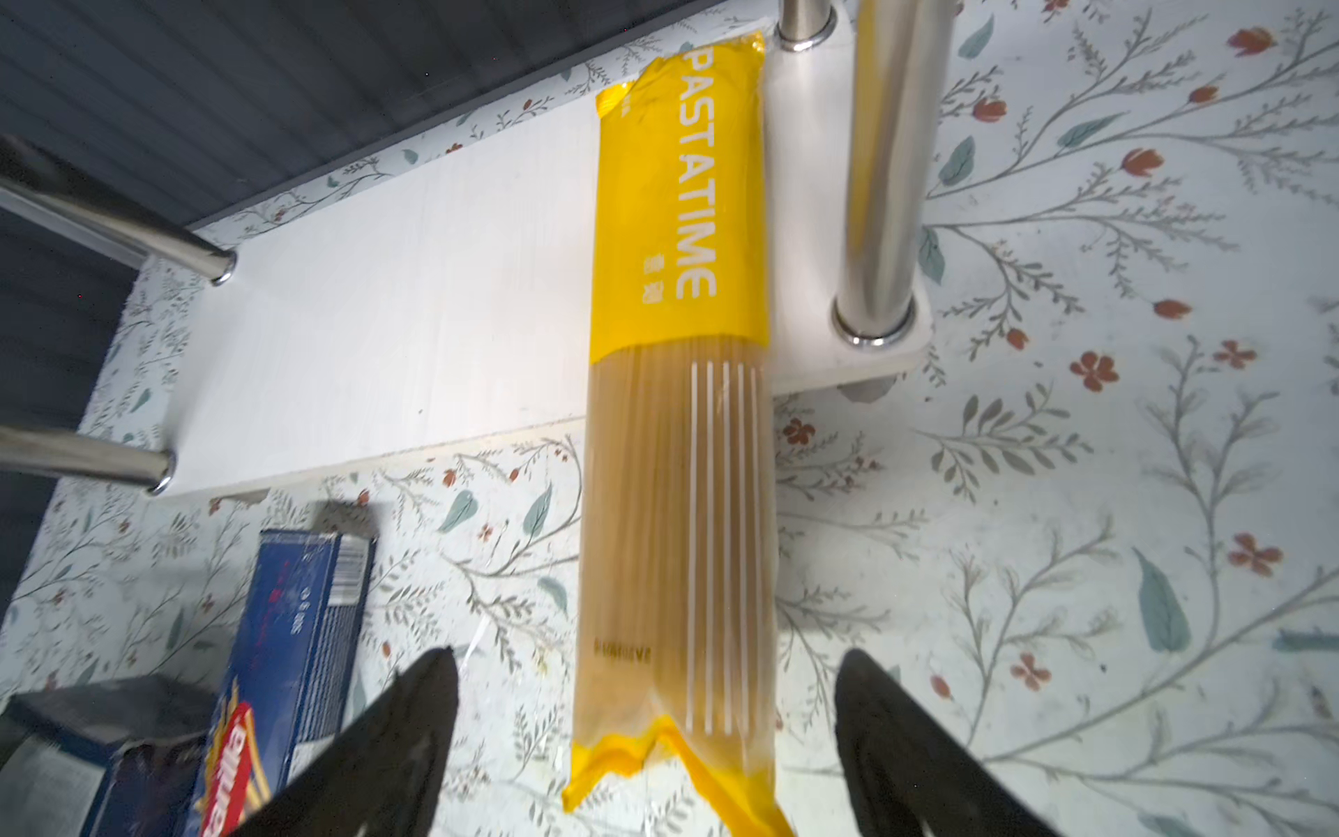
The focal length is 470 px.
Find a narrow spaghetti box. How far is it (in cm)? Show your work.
Location: (290, 664)
Edges: (225, 675), (343, 705)
Size in pixels = sqrt((343 - 225)**2 + (705 - 675)**2) = 122 px
True size ~ 7.3 cm
Distance = focal length * true size / size in pixels = 470 * 7.3 / 122 = 28.1 cm
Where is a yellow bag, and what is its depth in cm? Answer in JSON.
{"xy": [676, 623], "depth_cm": 14.5}
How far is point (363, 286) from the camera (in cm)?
31.0
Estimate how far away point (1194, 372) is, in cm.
19.6
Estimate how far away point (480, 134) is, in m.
0.425
